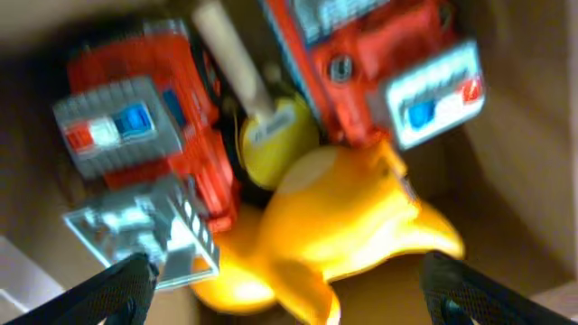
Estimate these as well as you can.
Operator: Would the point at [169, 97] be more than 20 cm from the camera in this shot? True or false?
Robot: False.
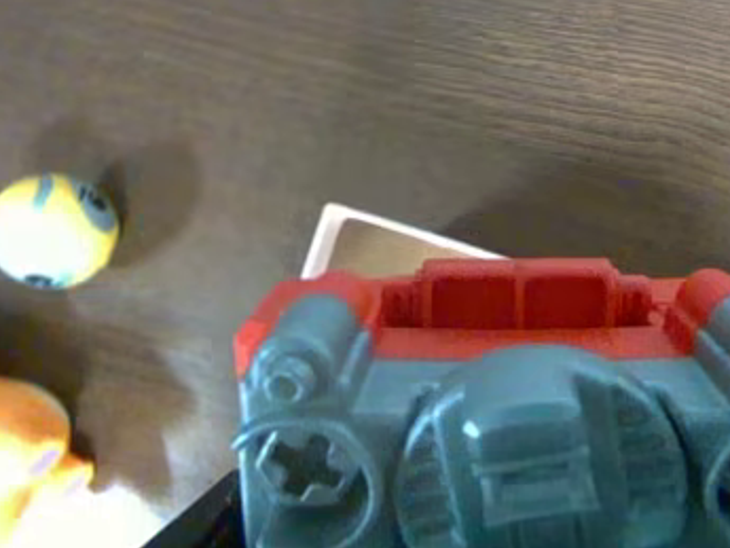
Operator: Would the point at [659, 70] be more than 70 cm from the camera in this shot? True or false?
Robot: False.
